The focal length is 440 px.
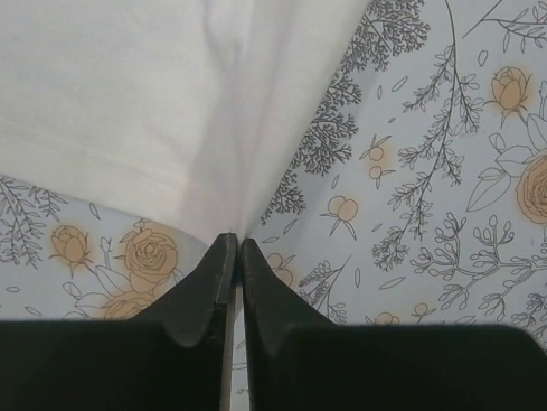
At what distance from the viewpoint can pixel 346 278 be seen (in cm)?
22.9

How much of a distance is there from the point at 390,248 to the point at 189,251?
101 millimetres

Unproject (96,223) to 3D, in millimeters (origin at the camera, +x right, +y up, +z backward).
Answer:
(-85, -9, -206)

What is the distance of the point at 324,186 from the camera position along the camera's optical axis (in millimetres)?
213

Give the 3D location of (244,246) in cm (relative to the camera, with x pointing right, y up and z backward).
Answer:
(-0.9, -1.2, -13.2)

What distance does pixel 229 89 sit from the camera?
0.627 feet

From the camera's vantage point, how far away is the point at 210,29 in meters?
0.183

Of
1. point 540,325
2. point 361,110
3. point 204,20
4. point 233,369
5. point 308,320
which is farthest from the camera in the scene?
point 540,325

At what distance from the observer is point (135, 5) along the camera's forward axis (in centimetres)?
17.7

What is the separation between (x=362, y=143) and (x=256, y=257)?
0.107 m

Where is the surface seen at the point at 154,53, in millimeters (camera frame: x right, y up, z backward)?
(-51, 66, -184)

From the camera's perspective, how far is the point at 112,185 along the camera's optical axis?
0.202 meters

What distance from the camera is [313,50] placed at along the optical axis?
0.185m

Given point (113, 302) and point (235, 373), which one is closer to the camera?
point (235, 373)

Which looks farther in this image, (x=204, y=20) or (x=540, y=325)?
(x=540, y=325)

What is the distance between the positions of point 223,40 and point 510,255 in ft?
0.589

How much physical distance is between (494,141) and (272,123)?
108mm

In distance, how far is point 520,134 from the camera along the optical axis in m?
0.215

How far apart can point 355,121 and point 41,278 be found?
17.1cm

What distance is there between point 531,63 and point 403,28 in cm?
6.3

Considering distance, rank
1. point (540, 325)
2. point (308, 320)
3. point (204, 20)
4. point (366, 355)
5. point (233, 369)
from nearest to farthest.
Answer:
point (366, 355) → point (308, 320) → point (233, 369) → point (204, 20) → point (540, 325)

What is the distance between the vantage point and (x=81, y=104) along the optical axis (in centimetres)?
18.8

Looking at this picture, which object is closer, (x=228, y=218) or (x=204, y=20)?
(x=204, y=20)
